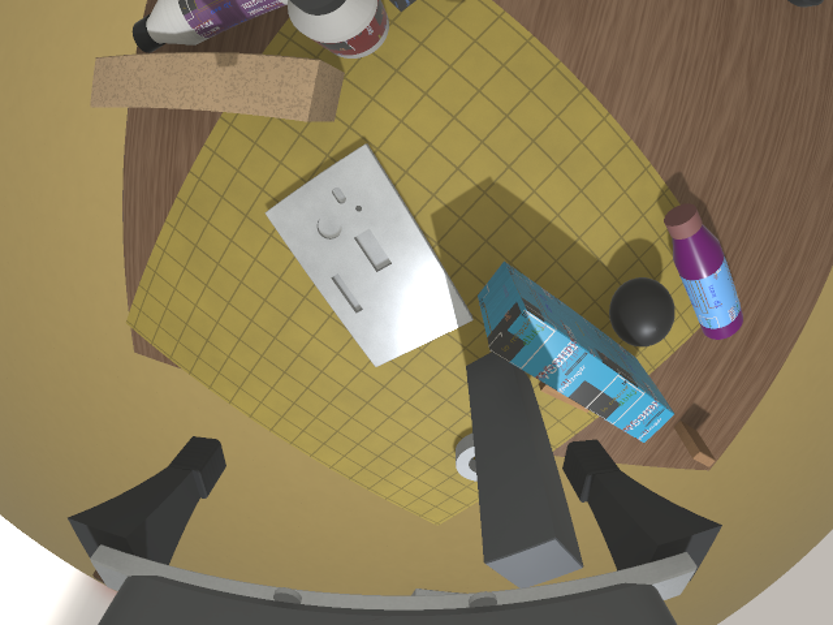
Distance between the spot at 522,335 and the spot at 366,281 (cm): 13.3
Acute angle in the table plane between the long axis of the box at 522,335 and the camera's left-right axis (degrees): 33
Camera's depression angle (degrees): 63
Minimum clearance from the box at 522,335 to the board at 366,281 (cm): 1.2
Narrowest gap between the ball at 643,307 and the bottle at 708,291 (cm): 1.9
